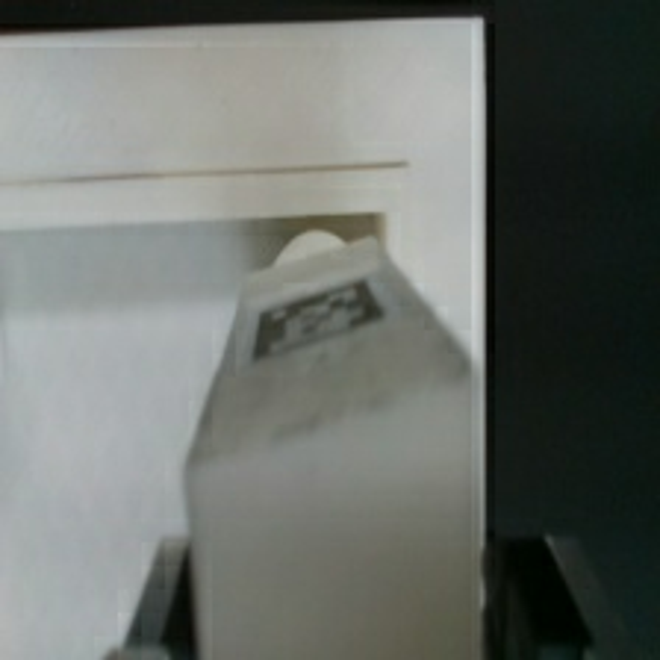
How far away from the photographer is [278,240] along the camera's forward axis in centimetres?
15.1

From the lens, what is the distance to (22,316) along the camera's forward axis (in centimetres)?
14.9

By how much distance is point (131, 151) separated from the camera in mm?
122

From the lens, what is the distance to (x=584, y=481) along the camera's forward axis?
0.164 metres

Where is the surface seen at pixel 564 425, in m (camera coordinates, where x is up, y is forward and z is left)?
(-0.020, 0.162, -0.079)

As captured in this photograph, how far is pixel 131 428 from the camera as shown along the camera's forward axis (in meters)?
0.154

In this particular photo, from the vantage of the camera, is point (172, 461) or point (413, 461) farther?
point (172, 461)

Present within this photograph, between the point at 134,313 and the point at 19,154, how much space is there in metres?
0.041

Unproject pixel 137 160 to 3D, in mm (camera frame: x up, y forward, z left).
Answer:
(24, 122, 52)

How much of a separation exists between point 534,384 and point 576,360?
0.015 m

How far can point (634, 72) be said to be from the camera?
154 mm

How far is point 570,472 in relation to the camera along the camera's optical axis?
16.3 centimetres

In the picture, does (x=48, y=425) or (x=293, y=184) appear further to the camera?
(x=48, y=425)

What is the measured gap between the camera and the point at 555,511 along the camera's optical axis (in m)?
0.164

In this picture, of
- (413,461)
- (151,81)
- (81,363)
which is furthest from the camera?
(81,363)

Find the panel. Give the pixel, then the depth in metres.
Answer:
(119, 325), 0.151 metres

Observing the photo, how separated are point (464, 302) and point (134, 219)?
90 mm

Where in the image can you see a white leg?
[334,443]
